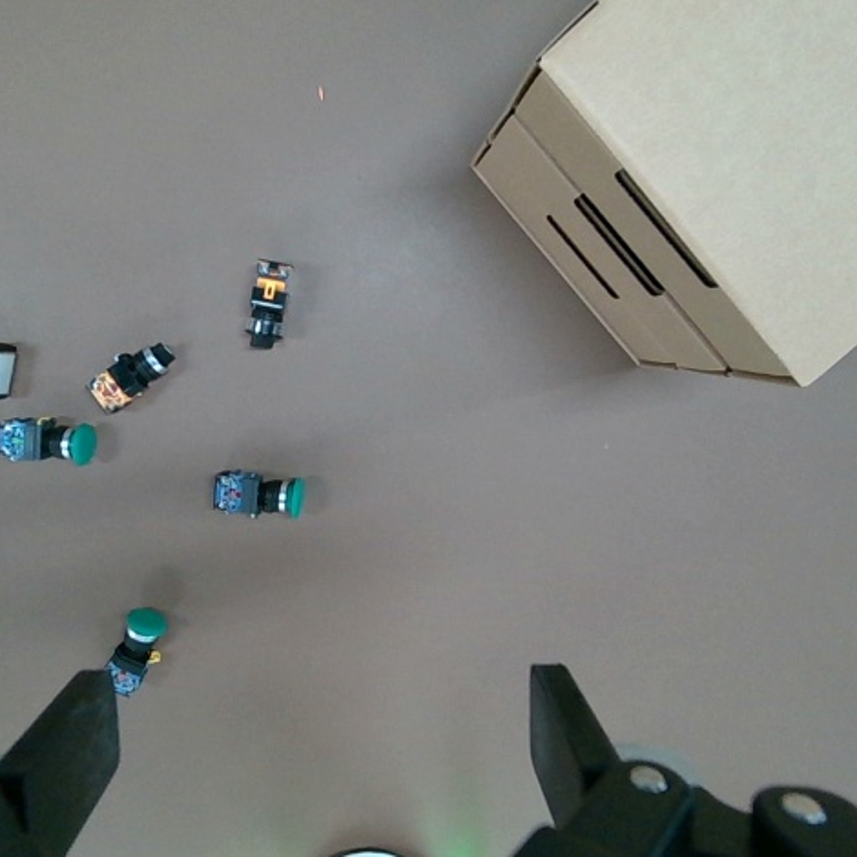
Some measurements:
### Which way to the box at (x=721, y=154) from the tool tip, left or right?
Right, no doubt.

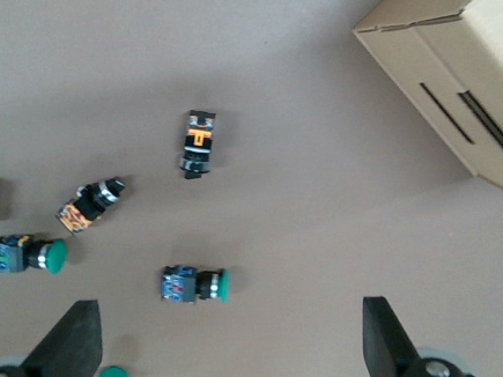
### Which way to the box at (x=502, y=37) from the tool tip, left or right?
Right, no doubt.

